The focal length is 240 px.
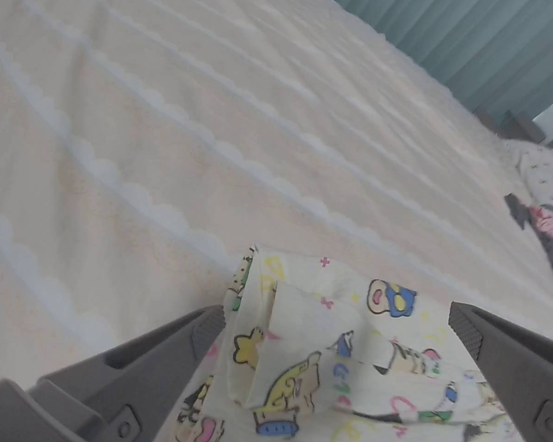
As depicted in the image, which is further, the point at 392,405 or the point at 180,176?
the point at 180,176

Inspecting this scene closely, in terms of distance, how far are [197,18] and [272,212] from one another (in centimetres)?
31.9

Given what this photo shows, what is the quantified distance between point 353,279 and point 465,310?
0.299 feet

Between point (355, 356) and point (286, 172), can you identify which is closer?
point (355, 356)

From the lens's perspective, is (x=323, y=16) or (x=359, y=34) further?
(x=359, y=34)

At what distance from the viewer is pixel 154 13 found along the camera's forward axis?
24.6cm

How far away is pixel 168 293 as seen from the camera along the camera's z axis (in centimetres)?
13.1

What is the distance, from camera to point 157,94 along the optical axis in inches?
7.52

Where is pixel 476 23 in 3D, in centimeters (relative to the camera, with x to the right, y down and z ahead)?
(102.2, -106.5, 71.6)

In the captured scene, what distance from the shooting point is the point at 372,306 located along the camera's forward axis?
0.152m

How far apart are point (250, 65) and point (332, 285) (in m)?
0.269

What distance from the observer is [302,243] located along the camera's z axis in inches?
7.01

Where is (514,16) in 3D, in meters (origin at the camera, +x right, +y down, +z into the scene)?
(1.215, -1.099, 0.571)

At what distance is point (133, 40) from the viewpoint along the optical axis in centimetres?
20.9

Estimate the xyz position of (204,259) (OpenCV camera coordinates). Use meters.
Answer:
(-0.044, 0.023, 0.148)

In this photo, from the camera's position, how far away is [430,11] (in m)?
0.787

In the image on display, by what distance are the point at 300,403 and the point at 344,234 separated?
0.130m

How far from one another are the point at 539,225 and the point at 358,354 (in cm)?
79.7

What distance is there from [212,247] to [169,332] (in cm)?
8.0

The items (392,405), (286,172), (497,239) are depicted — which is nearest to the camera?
(392,405)

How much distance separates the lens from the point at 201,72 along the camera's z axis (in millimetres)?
226

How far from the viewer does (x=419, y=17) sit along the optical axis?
84.0 centimetres

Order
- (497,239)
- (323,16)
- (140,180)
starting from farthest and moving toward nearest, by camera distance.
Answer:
(323,16) → (497,239) → (140,180)
